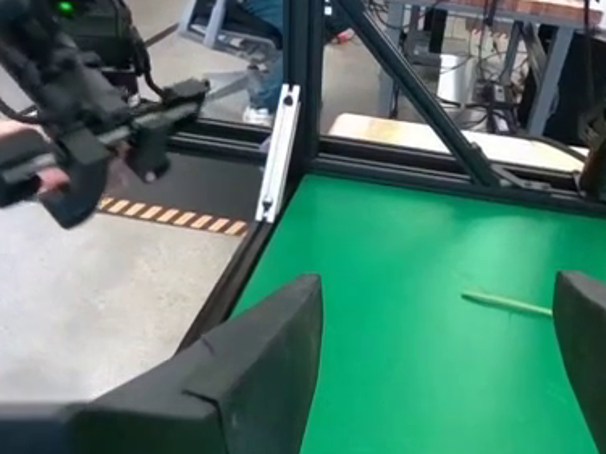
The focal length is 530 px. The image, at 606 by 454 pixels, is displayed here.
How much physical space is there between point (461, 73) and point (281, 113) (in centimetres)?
243.3

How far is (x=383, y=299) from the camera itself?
461mm

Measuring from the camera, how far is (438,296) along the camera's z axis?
1.519 feet

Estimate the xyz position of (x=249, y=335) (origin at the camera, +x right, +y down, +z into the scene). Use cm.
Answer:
(-0.7, 1.5, 7.7)

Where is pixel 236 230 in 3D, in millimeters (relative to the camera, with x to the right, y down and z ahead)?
(-65, 3, 553)

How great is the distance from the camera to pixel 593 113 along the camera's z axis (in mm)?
531

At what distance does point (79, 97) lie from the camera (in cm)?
40.4

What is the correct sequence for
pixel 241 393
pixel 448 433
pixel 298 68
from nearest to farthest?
pixel 241 393 < pixel 448 433 < pixel 298 68

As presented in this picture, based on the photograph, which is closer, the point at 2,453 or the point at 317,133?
the point at 2,453

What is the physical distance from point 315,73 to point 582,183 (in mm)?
333

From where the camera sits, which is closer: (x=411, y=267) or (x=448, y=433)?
(x=448, y=433)

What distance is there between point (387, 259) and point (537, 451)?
0.716ft

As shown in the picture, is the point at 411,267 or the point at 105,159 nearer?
the point at 105,159

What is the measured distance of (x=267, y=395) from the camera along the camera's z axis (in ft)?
0.24

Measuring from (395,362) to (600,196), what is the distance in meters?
0.34

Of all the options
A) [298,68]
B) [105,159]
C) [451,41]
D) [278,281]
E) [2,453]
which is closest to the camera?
[2,453]

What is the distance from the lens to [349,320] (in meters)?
0.44

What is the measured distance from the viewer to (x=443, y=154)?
639 mm

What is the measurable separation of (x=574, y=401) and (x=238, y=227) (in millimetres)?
353

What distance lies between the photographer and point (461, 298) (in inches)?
18.14

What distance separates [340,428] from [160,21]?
3.97 metres

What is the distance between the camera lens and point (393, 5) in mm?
1793

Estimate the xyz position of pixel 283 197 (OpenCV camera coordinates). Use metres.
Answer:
(-0.019, -0.033, 0.591)
